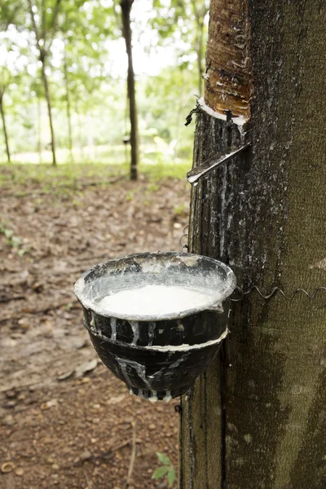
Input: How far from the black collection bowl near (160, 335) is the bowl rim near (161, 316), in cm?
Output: 1.9 centimetres
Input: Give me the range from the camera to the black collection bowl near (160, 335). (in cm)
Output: 54.0 centimetres
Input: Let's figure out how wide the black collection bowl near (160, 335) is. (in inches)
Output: 5.6 inches
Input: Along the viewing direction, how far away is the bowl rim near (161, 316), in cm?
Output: 53.2 centimetres
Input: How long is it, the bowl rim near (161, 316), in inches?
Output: 5.9 inches
